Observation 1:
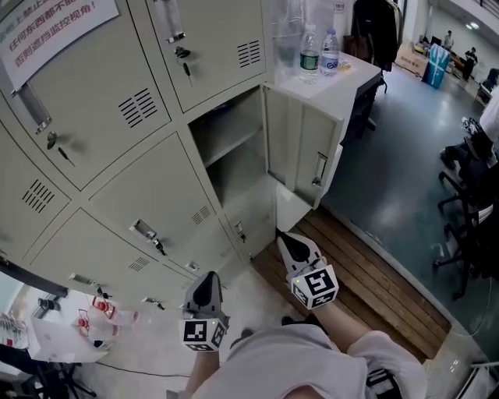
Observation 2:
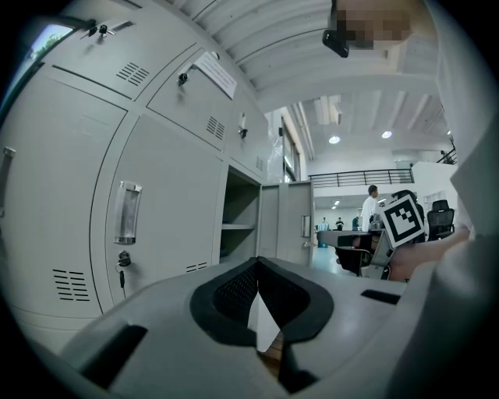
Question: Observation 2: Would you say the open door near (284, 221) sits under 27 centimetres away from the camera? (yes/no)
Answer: No.

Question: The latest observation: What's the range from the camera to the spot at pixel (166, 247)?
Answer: The camera is 21.3 centimetres from the spot at pixel (166, 247).

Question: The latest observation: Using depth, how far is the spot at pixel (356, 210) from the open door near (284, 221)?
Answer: My estimate is 691.1 centimetres.

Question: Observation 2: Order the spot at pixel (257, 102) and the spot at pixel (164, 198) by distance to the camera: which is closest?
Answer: The spot at pixel (164, 198), it seems.

